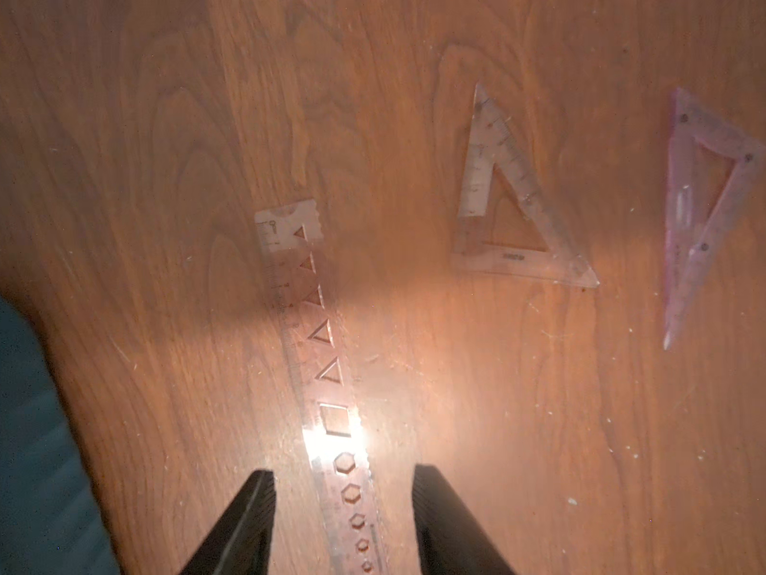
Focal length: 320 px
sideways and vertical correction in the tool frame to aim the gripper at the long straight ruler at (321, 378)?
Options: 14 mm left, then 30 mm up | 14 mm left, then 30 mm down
14 mm left, then 30 mm down
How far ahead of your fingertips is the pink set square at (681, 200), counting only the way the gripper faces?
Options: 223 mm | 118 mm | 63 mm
118 mm
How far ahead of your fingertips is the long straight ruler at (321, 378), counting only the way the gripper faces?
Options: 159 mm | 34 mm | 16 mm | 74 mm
74 mm
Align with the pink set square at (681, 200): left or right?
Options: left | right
right
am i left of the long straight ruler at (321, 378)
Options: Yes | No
No
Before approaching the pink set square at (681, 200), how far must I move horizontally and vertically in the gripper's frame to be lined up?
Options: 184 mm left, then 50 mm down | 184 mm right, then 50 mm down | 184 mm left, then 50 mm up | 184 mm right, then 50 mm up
184 mm right, then 50 mm up
